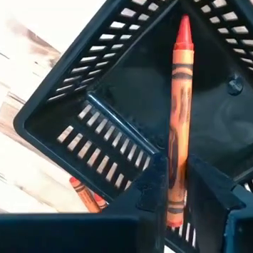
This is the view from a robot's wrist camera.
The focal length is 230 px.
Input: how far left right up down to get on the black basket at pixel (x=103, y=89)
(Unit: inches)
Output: Needs 1.8 in left and 0.9 in up to point at the black basket at pixel (x=103, y=89).
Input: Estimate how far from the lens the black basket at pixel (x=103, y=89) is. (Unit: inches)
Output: The black basket at pixel (x=103, y=89) sits about 6.1 in away.
